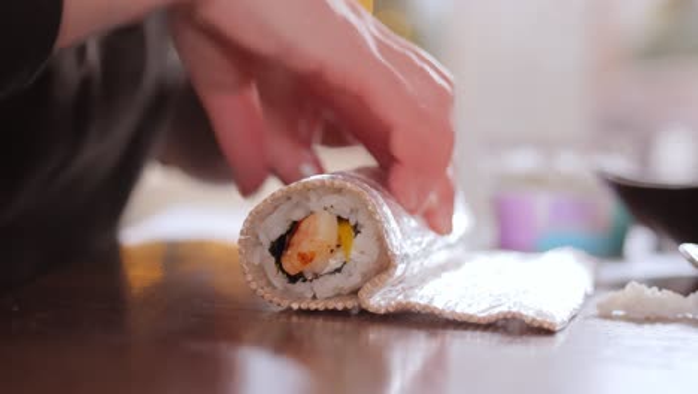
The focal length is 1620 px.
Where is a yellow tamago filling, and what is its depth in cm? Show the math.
Pixel: (345, 238)
Endpoints: (343, 220), (348, 261)
Size in pixels = √((348 - 343)² + (261 - 220)²) = 41 px
True size ≈ 1.6 cm
Depth = focal length · true size / size in pixels = 1620 · 1.6 / 41 = 63.2 cm
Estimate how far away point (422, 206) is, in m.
0.658
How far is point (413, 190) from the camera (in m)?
0.651
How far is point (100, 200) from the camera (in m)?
0.795
